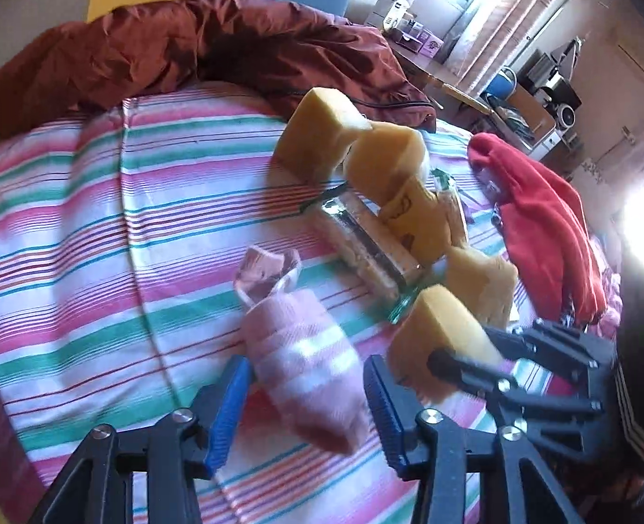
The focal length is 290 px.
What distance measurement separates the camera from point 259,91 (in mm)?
289

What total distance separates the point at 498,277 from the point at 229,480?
0.23 metres

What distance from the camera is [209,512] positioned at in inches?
3.76

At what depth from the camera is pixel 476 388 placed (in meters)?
0.12

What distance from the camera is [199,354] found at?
0.462ft

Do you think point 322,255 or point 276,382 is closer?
point 276,382

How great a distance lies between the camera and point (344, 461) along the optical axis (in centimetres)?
13.9

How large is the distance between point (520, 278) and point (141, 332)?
44.3 cm

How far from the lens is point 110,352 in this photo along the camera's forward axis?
11.9 centimetres

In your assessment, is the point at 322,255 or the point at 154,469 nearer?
the point at 154,469

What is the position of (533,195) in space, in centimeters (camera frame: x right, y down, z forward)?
(35.0, -11.7, 36.9)

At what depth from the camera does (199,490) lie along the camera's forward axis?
101 mm

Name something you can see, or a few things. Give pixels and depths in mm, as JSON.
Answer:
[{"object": "rolled pink striped sock", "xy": [308, 365], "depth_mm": 121}]

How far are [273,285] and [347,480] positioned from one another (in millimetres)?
124

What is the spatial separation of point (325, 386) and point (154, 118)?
0.28 meters

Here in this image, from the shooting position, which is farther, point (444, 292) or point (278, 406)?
point (444, 292)

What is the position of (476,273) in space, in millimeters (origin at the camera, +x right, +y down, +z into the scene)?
(117, 7, 194)

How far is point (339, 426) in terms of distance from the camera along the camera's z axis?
0.11 m
